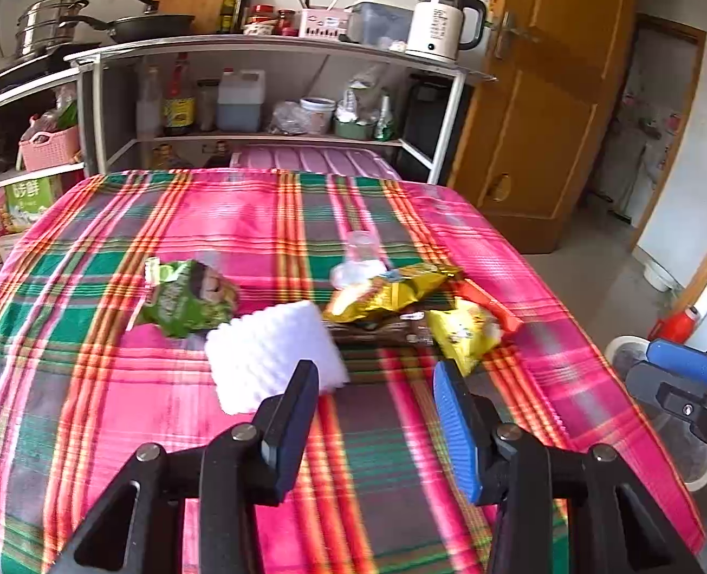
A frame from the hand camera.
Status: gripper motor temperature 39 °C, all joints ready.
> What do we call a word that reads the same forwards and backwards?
A palindrome
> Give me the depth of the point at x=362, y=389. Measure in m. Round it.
about 0.19 m
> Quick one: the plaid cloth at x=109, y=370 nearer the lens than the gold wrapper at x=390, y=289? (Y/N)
Y
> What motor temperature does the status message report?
39 °C
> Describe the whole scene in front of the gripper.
A table covered with a bright plaid cloth holds a white textured item, several colourful wrappers and some clear plastic. Behind it are metal shelves crowded with bottles, containers and cookware. A brown wooden door stands open on the right.
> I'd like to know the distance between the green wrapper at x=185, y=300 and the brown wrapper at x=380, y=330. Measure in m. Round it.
about 0.13 m
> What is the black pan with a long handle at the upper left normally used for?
Frying or cooking food
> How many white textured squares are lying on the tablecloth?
There is one white textured square on the tablecloth.
